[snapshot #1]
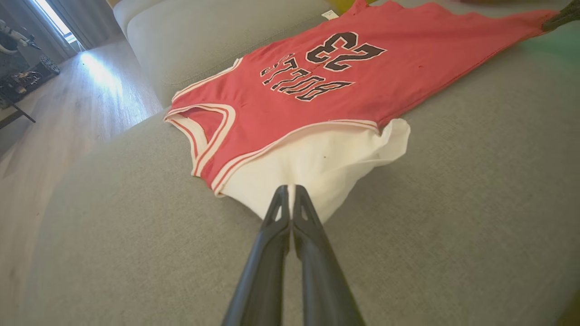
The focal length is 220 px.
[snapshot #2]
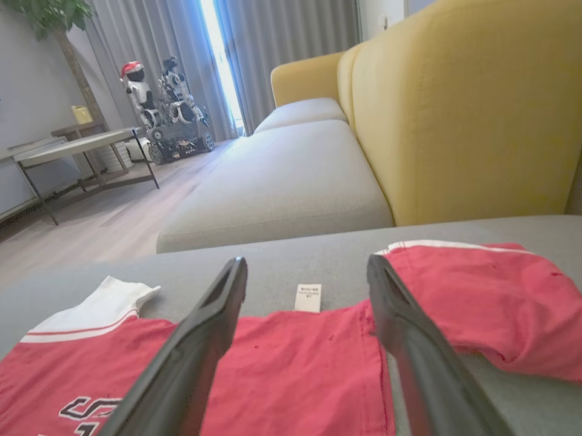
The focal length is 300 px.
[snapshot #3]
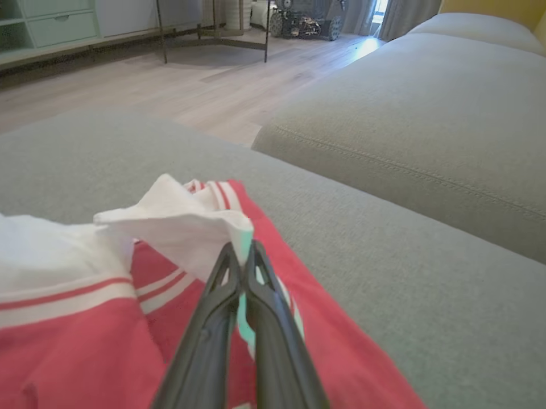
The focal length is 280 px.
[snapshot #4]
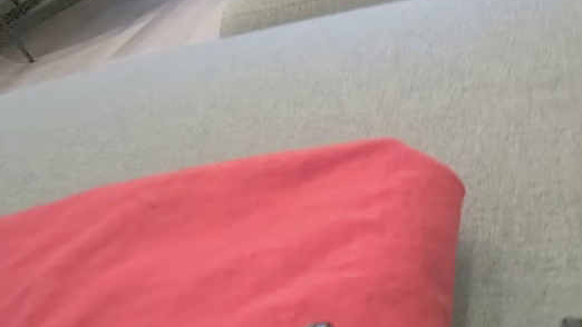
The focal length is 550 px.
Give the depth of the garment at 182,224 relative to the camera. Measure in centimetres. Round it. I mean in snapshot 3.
Approximately 13cm

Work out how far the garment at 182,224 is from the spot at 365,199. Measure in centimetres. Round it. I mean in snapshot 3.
Approximately 20cm

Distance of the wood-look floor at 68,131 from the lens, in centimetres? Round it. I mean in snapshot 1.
Approximately 126cm

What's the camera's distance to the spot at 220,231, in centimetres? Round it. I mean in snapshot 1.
Approximately 19cm

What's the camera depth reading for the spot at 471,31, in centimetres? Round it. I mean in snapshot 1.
Approximately 27cm

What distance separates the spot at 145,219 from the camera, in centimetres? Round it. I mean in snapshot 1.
Approximately 22cm

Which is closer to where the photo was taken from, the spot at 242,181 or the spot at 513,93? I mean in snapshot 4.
The spot at 242,181

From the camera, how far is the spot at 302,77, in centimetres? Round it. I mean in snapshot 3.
Approximately 189cm

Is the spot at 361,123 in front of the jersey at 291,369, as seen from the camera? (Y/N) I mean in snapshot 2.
N

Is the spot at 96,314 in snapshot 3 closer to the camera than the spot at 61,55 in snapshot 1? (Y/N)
Y

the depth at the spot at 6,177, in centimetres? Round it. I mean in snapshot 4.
Approximately 36cm

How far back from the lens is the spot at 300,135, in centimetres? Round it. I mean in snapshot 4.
Approximately 26cm

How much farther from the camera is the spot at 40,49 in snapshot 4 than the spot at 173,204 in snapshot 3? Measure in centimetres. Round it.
229cm

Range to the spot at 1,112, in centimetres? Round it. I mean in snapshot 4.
Approximately 49cm

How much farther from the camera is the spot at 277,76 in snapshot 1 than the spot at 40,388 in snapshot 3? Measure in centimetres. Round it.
23cm

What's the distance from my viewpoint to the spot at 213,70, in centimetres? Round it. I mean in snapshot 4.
Approximately 37cm

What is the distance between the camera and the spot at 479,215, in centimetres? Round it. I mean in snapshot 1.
Approximately 17cm

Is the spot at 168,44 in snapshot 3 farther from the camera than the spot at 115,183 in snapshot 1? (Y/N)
Y

